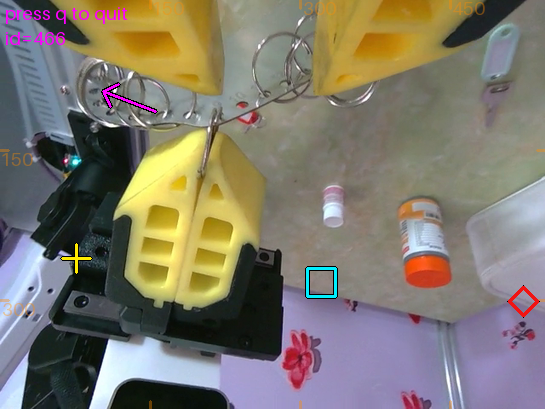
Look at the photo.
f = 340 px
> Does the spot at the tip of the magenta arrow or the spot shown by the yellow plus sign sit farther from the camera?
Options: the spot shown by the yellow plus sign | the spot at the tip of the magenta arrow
the spot at the tip of the magenta arrow
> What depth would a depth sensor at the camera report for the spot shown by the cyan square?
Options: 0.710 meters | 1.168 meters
0.710 meters
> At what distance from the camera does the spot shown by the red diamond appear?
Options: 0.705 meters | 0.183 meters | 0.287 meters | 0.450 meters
0.450 meters
